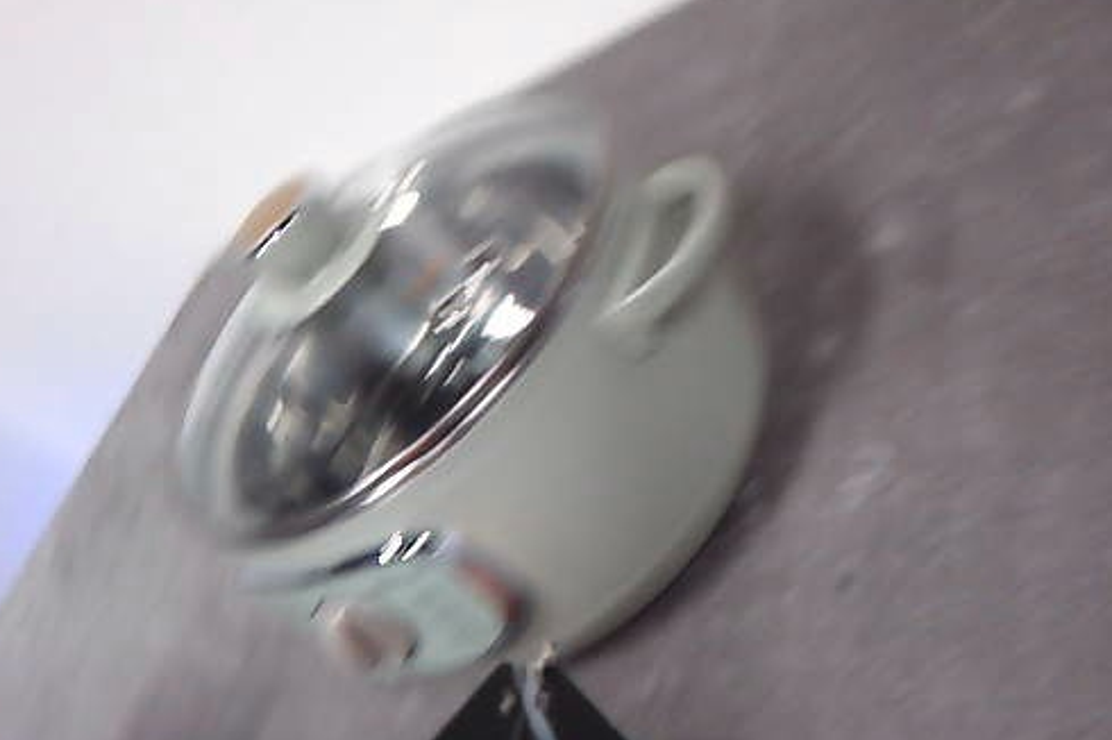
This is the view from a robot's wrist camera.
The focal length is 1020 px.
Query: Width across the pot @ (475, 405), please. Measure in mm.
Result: About 263 mm.
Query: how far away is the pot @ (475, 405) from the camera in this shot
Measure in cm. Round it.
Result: About 34 cm.
